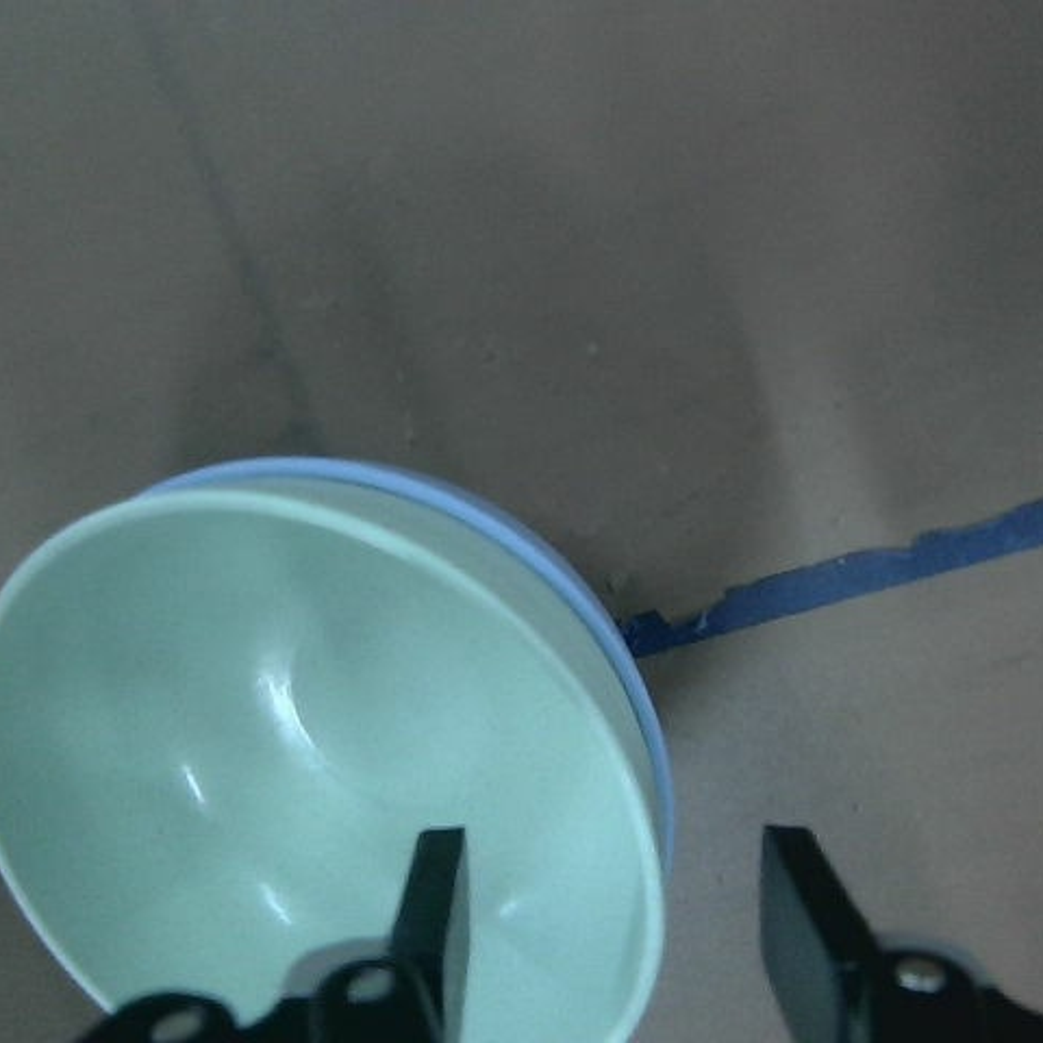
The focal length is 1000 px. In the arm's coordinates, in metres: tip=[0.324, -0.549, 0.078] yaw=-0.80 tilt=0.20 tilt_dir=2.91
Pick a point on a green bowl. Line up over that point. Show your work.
Green bowl: at (242, 685)
Spot straight below the gripper: (622, 855)
Gap right in the image ~ -0.093 m
Gap up in the image ~ 0.006 m
Image right, in the arm's axes = (cos(yaw), sin(yaw)) = (cos(-0.80), sin(-0.80)) = (0.697, -0.717)
Image up, in the arm's axes = (-sin(yaw), cos(yaw)) = (0.717, 0.697)
Move = gap right * image right + gap up * image up = -0.093 * (0.697, -0.717) + 0.006 * (0.717, 0.697) = (-0.061, 0.071) m
New position = tip + move = (0.324, -0.549) + (-0.061, 0.071) = (0.263, -0.478) m
Length of the move = sqrt((-0.061)**2 + 0.071**2) = 0.094 m
Lined up before the move (within 0.02 m)? 0.094 >= 0.02, so no
